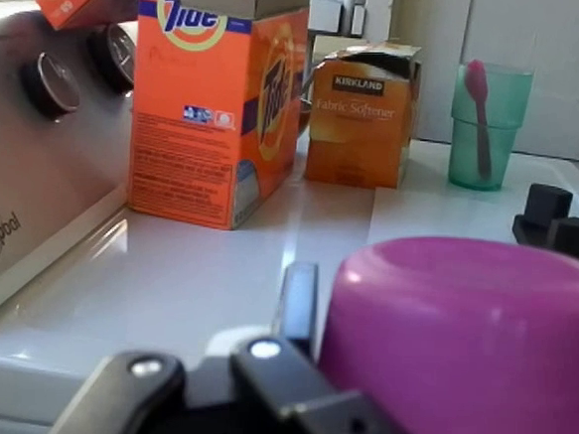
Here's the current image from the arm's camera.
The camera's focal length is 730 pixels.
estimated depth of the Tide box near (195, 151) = 62.6 centimeters
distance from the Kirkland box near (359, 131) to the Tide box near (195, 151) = 23.3 centimeters
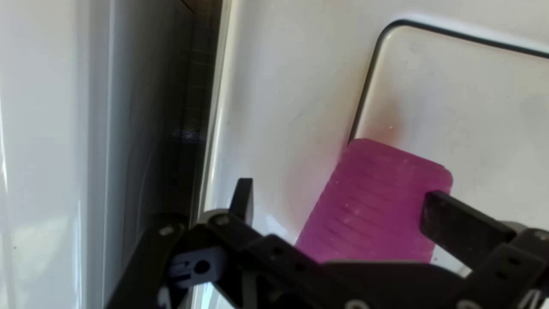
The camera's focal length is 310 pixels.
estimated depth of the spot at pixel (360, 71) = 18.4 centimeters
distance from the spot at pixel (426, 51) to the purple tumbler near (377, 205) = 10.3 centimeters
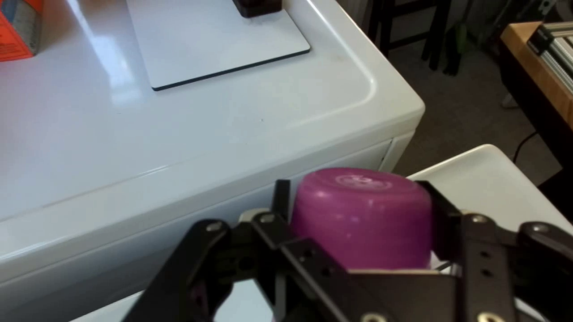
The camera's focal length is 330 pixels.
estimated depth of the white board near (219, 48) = 41.1 centimeters
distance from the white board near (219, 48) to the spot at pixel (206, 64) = 3.1 centimeters
